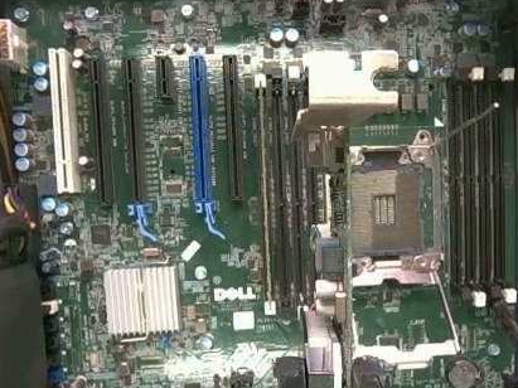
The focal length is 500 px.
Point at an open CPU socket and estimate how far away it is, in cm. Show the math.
Location: (385, 204)
Edge pixels: (394, 146), (397, 280)
Size in pixels = sqrt((397 - 394)^2 + (280 - 146)^2) = 134 px
Physical size ≈ 8.7 cm
Depth = focal length * physical size / size in pixels = 500 * 8.7 / 134 = 32.5 cm
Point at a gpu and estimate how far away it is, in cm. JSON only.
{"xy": [322, 387], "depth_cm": 13.0}
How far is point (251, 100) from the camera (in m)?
0.31
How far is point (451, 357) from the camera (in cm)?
33.7
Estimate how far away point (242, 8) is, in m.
0.31
